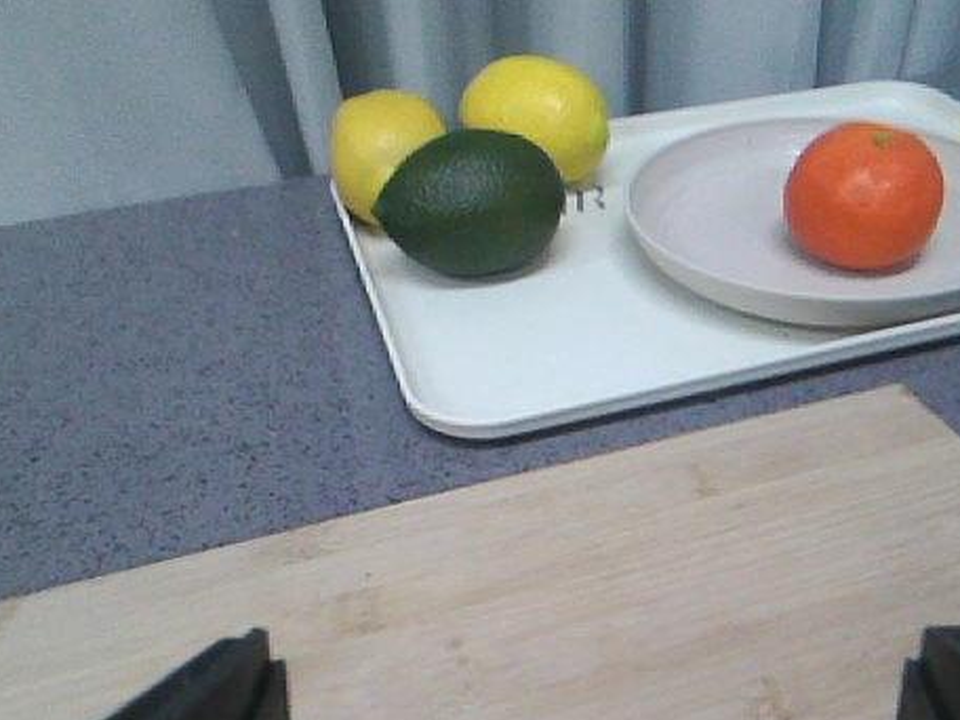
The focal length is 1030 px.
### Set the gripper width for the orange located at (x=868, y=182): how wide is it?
70 millimeters.

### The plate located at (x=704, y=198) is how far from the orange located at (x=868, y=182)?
125 millimeters.

